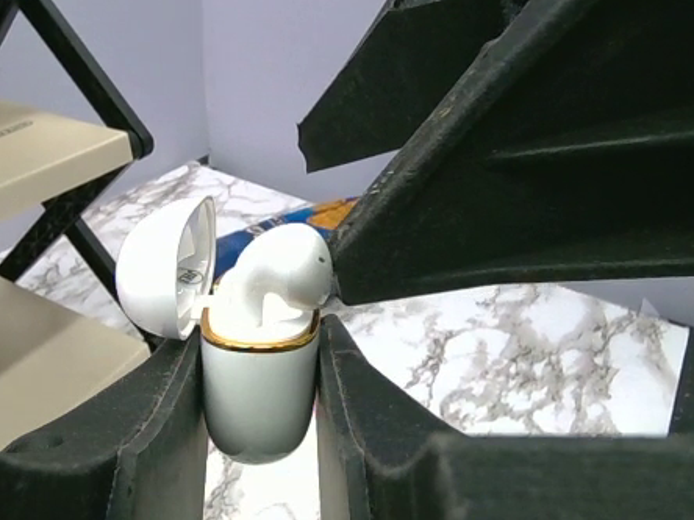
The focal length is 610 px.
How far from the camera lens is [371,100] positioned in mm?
179

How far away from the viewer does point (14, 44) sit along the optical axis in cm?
64.6

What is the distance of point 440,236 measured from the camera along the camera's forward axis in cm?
11.1

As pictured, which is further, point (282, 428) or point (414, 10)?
point (414, 10)

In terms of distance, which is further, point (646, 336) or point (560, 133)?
point (646, 336)

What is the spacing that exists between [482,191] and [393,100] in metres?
0.08

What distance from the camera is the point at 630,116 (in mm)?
102

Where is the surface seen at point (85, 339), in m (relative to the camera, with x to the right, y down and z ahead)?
(-0.238, 0.073, 0.537)

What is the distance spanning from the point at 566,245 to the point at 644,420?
51.6cm

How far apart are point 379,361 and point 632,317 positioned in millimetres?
293

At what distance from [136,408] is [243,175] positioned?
3.017 ft

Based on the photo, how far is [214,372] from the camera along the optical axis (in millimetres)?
107

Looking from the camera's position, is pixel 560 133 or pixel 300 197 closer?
pixel 560 133

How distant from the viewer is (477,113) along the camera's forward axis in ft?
0.33

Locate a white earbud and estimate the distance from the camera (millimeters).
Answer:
(275, 274), 105 millimeters

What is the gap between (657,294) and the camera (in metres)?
0.73

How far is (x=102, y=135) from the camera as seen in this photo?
1.396 ft

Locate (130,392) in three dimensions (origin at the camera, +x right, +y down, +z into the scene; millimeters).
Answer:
(-34, 21, 93)
